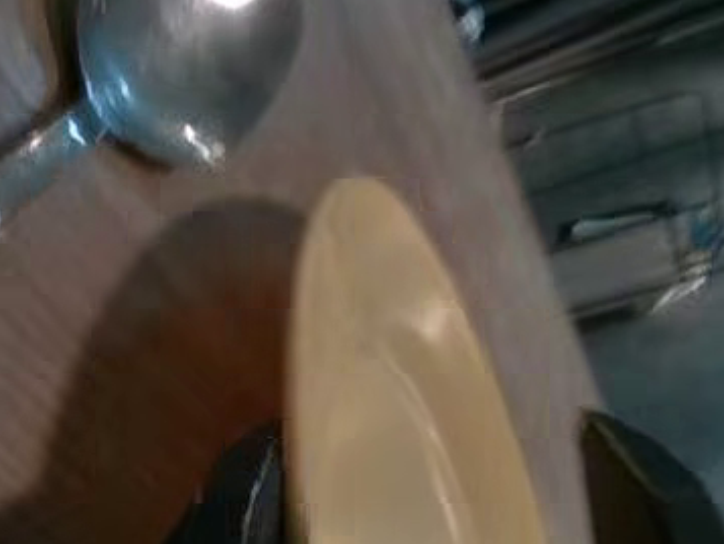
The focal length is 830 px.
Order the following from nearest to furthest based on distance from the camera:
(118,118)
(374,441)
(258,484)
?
(258,484) < (118,118) < (374,441)

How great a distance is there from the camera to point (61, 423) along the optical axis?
10.5 centimetres

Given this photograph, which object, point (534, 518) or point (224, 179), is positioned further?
point (534, 518)

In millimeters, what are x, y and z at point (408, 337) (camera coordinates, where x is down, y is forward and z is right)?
(17, 210, 12)

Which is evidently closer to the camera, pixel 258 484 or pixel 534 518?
pixel 258 484

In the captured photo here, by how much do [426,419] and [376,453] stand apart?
3.1cm

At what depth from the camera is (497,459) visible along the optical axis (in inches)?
8.93

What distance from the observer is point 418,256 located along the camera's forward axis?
0.683ft

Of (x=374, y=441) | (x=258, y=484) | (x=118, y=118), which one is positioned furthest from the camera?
(x=374, y=441)

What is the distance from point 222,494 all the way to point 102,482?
3.1 cm

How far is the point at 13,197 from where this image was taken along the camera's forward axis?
0.353 ft

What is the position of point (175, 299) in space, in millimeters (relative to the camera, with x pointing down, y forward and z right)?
(5, 139, -32)

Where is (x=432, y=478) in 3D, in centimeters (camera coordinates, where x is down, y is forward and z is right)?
(5.4, 21.0, 1.8)

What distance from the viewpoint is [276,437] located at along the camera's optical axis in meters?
0.10

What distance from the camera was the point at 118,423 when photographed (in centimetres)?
11.6

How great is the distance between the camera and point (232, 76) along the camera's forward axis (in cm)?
14.5

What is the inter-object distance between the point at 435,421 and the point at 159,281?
0.339 feet

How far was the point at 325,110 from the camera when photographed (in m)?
0.25

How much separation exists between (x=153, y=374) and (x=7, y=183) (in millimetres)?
36

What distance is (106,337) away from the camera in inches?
4.70

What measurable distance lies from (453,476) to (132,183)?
0.12 metres

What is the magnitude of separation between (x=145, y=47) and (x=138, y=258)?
33 mm

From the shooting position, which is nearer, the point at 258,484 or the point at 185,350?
the point at 258,484
